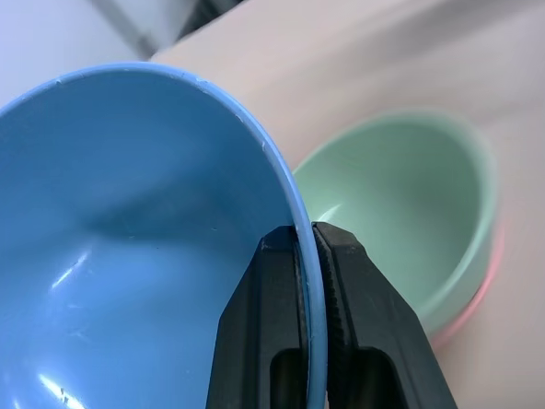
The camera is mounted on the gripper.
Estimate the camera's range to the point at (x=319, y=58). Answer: roughly 44.2 centimeters
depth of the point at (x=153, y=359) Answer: roughly 12.7 centimeters
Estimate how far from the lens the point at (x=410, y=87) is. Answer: roughly 33.9 centimeters
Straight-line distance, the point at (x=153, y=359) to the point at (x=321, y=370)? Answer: roughly 8.4 centimeters
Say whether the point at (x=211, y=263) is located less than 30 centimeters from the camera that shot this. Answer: yes
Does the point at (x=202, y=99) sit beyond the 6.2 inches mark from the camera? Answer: no
